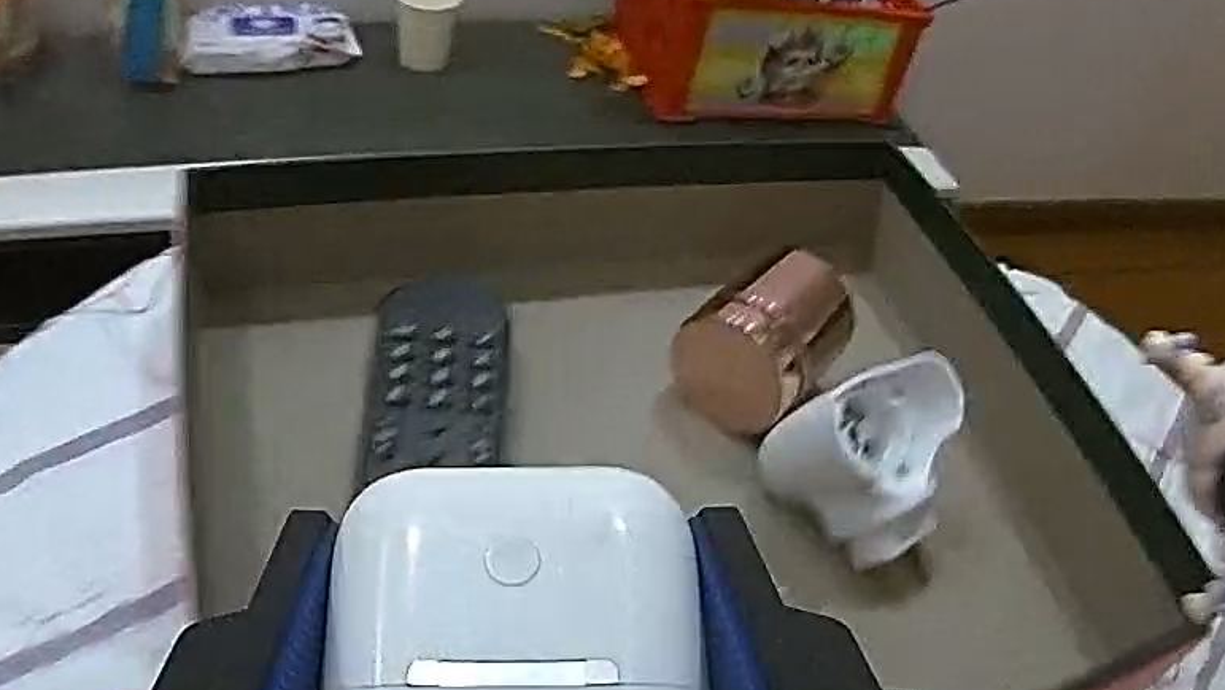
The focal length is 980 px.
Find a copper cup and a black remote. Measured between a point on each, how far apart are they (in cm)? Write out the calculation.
Copper cup: pixel (752, 353), depth ≈ 30.4 cm
Black remote: pixel (434, 368), depth ≈ 31.0 cm
Difference in the image plane ≈ 10.1 cm
Depth difference = 31.0 - 30.4 = 0.6 cm
Straight-line distance = √(difference in the image plane² + depth difference²) = √(10.1² + 0.6²) = 10.1 cm
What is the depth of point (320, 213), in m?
0.334
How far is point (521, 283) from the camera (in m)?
0.367
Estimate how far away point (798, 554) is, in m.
0.293
